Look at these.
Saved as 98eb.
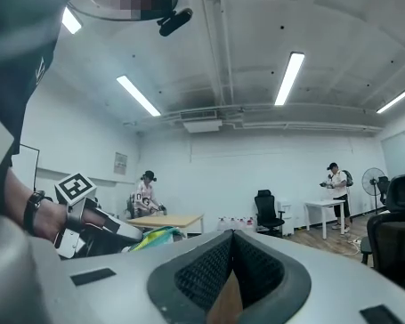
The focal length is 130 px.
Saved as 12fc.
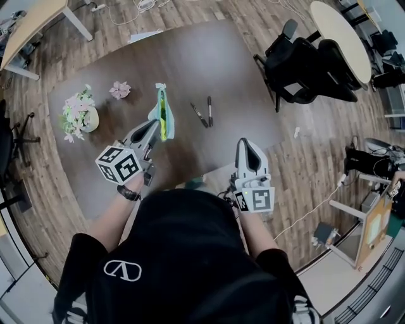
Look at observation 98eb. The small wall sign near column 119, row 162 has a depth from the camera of 3.72 meters.
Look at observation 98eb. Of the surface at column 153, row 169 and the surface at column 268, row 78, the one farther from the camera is the surface at column 153, row 169.
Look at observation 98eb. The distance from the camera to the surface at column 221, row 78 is 2.78 meters.
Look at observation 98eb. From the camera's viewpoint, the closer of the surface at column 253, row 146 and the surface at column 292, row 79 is the surface at column 292, row 79.
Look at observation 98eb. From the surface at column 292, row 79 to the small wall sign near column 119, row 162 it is 4.47 meters.
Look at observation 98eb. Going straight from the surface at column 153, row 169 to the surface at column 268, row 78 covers 4.05 meters.
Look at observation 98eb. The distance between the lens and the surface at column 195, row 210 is 3.53 meters.
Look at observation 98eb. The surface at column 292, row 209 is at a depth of 2.81 meters.
